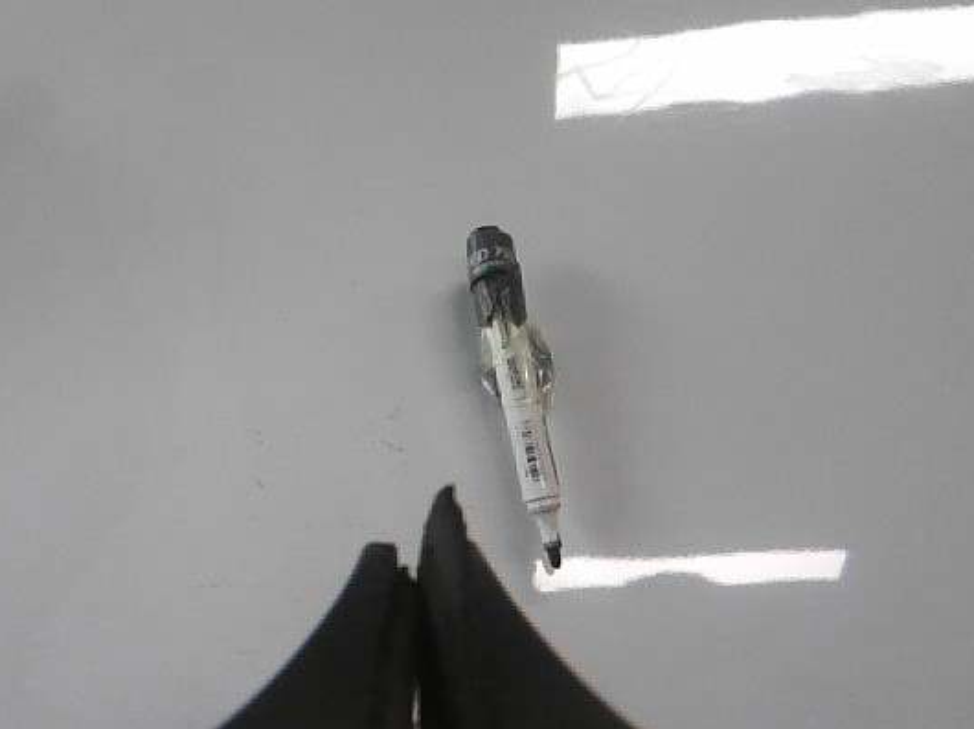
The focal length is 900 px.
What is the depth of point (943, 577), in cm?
34.3
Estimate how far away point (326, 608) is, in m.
0.355
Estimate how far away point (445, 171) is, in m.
0.399
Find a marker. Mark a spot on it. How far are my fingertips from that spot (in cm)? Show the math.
Where the fingertips would meet: at (421, 660), depth ≈ 11.6 cm
Marker: at (515, 353), depth ≈ 35.1 cm
Forward = object depth - fingertip depth = 35.1 - 11.6 = 23.5 cm
Right of the fingertips ≈ 3.6 cm
Down from the fingertips ≈ -5.2 cm
Distance = √(forward² + right² + down²) = √(23.5² + 3.6² + (-5.2)²) = 24.3 cm
